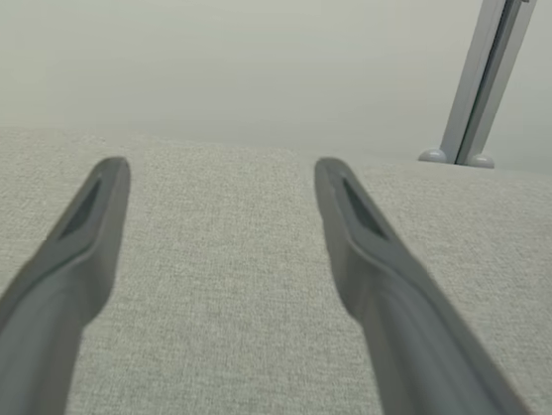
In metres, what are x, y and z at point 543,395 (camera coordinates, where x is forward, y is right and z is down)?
(0.242, 0.122, 0.085)

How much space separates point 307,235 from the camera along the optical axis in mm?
322

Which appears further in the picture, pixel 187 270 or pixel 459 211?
pixel 459 211

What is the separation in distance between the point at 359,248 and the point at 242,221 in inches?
9.83

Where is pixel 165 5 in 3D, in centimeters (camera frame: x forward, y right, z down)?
(62.8, -15.0, -27.6)

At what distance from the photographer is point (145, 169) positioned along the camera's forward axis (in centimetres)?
38.2

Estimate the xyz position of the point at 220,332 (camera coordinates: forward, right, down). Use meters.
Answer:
(0.252, -0.028, 0.062)

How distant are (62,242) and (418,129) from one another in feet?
2.290

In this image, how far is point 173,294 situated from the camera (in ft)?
0.880

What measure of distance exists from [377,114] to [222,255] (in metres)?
0.479

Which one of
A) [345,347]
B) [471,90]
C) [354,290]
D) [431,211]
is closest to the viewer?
[354,290]

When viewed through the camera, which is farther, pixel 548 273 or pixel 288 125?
pixel 288 125

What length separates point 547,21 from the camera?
63.0 centimetres

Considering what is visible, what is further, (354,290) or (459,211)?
(459,211)

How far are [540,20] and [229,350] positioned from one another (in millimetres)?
620

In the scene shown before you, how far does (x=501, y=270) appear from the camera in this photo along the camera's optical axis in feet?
1.023

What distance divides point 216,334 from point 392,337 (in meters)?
0.190

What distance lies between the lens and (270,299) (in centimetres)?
27.3

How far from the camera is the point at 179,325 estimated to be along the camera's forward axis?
0.828ft

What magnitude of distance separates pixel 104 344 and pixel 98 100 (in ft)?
1.827

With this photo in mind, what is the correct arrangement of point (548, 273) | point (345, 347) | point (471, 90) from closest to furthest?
point (345, 347) < point (548, 273) < point (471, 90)

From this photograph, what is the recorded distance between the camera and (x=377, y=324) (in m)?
0.077

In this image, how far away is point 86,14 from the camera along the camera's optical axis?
63.7 centimetres
